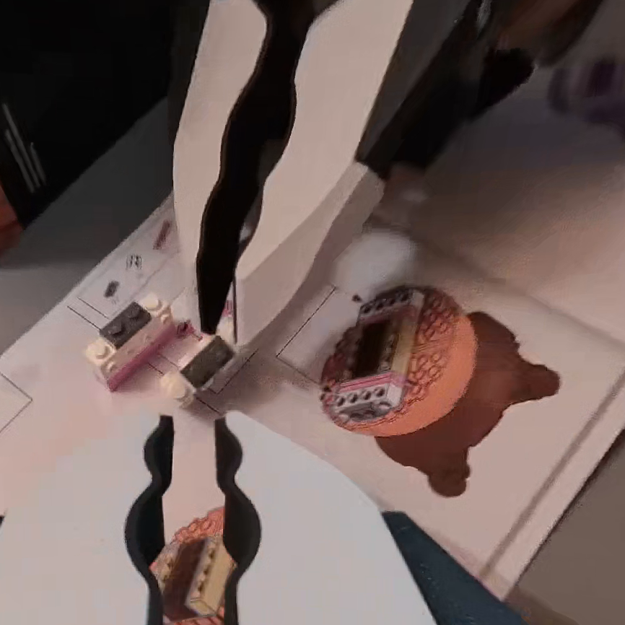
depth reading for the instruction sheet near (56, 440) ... 17.6 centimeters
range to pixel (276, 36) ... 17.7 centimeters
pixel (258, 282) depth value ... 16.2 centimeters
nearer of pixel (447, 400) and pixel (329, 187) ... pixel (329, 187)
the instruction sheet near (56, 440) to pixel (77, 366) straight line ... 2.9 centimeters
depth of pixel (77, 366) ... 19.4 centimeters
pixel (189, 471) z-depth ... 17.3 centimeters
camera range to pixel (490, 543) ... 16.7 centimeters
